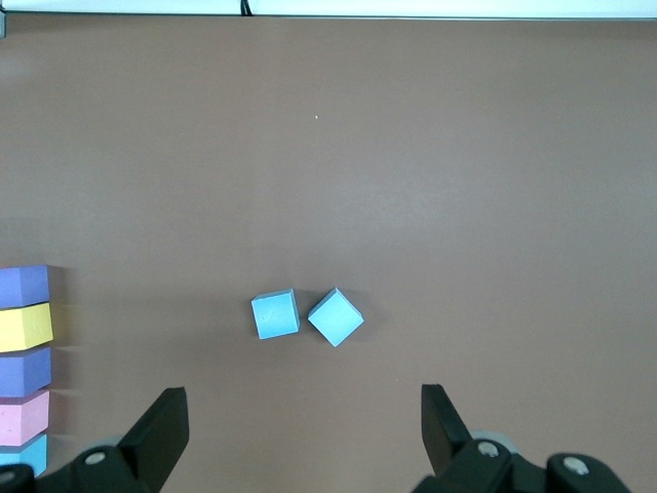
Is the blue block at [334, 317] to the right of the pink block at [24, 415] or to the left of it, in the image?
right
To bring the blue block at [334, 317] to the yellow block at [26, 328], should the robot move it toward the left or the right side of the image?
left
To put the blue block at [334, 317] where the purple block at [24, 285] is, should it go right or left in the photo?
left
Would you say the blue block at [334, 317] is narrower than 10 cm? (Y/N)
Y
